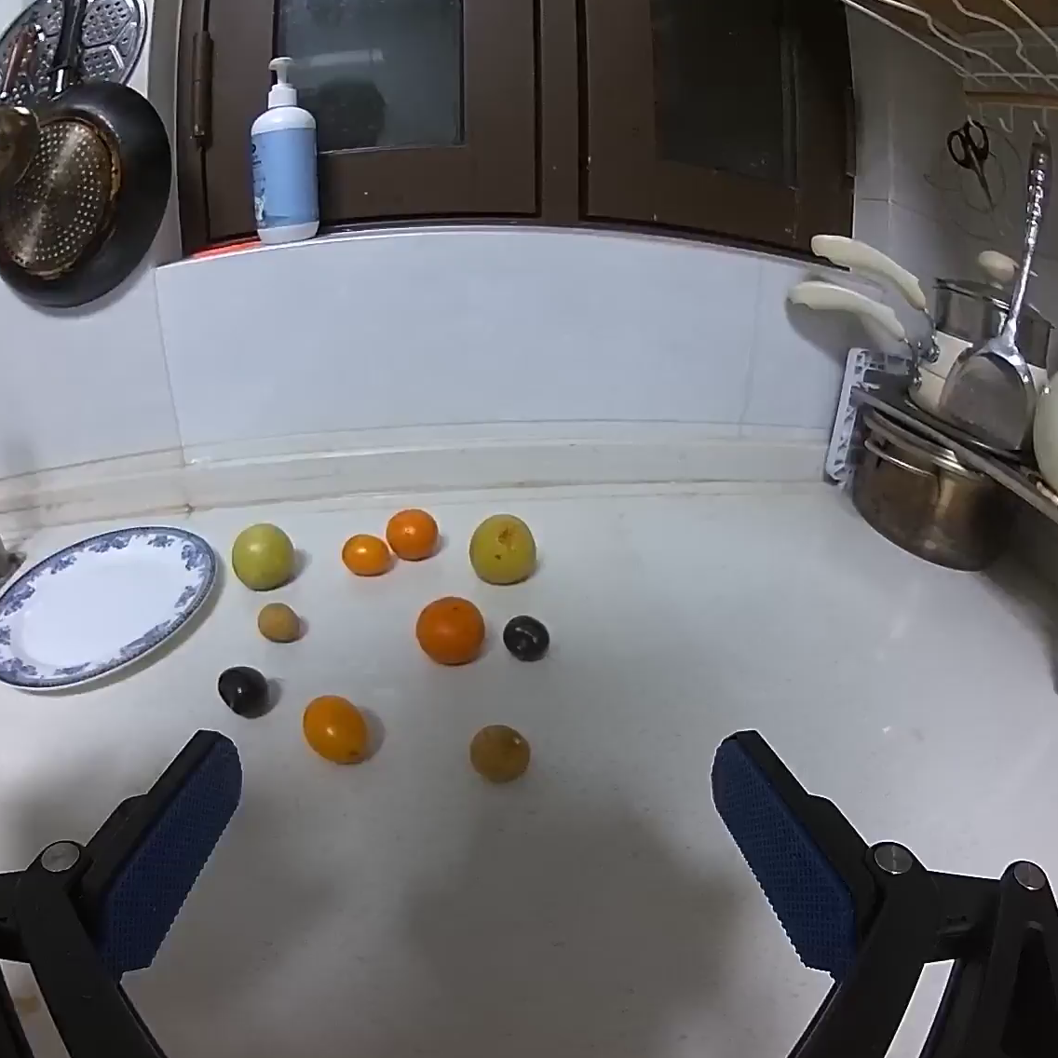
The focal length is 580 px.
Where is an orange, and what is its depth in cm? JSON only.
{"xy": [450, 627], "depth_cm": 33.3}
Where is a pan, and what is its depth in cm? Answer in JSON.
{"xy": [73, 227], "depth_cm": 34.5}
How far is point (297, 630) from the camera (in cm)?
36.3
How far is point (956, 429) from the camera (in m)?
0.39
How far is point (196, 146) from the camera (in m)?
0.41
